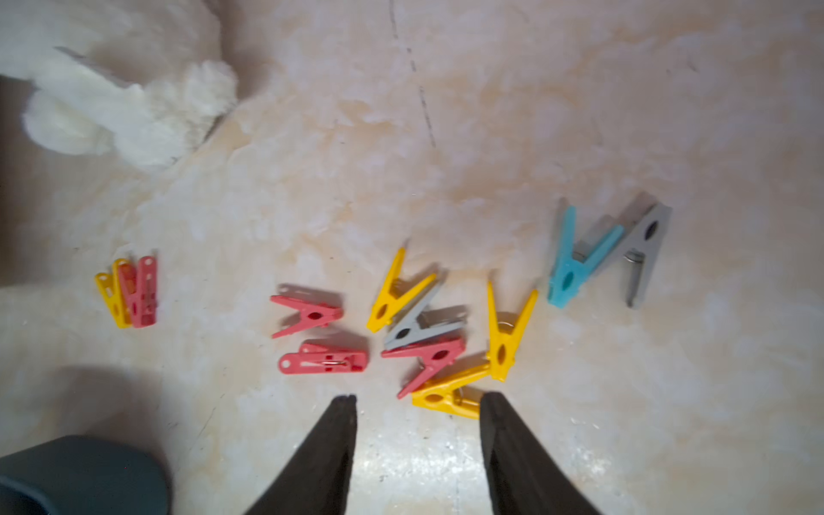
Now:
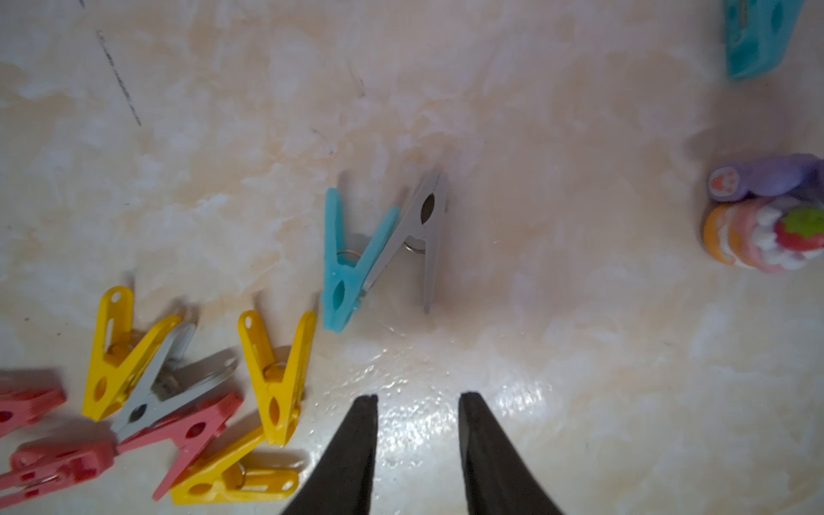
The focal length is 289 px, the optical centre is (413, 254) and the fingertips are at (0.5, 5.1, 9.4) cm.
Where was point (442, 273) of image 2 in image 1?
[648, 281]
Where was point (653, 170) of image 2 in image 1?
out of view
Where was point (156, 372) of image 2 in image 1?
[421, 309]
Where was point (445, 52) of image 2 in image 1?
[672, 122]
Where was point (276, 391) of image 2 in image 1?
[505, 340]
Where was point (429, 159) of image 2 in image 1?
[649, 195]
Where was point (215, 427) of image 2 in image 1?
[453, 356]
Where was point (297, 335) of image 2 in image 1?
[527, 304]
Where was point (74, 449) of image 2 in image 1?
[348, 350]
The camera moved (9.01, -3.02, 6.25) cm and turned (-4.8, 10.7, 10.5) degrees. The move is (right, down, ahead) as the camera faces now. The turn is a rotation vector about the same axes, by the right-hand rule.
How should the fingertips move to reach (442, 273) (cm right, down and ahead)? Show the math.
Same point in image 1: (648, 281)
Lens distortion: small
Without the rotation = (648, 281) rotated by (4.8, -10.7, -10.5) degrees = (569, 221)
Parallax in x = 569 - 442 = 127 px
Pixels from centre = 569 - 413 = 156 px
Depth = (focal length · move right - pixels from centre · move ahead) / parallax = (289 · 9.01 - 156 · 6.25) / 127 = (2603.89 - 975) / 127 = 1628.89 / 127 = 12.8 cm
Right of the camera = (x - centre x) · depth / focal length = (442 - 413) · 12.8 / 289 = 1.3 cm
Down from the camera = (y - centre y) · depth / focal length = (273 - 254) · 12.8 / 289 = 0.8 cm
Offset = (right, down, depth) - fingertips = (1.3, 0.8, 12.8) - (0.5, 5.1, 9.4) = (0.8, -4.3, 3.4) cm
Between the fingers? no
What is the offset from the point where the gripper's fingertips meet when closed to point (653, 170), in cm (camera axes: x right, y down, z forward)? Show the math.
Same point in image 1: out of view, so can't triangulate
Depth by eye ≈ 12.6 cm
Right of the camera ≈ 10.5 cm
Down from the camera ≈ -3.4 cm
Offset = (right, down, depth) - fingertips = (10.5, -3.4, 12.6) - (0.5, 5.1, 9.4) = (10.0, -8.5, 3.2) cm
Between the fingers? no
